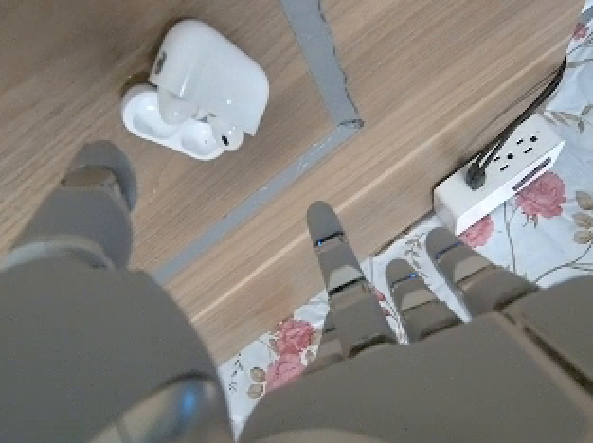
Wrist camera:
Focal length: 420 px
(1) I'm curious how wide the AirPod @ (194, 110) is.
Options: 2.8 centimeters | 5.2 centimeters
Solution: 5.2 centimeters
(2) Please report the distance between the lens and the power strip @ (525, 156).
Options: 45.6 centimeters | 23.1 centimeters | 90.1 centimeters | 11.7 centimeters
Solution: 45.6 centimeters
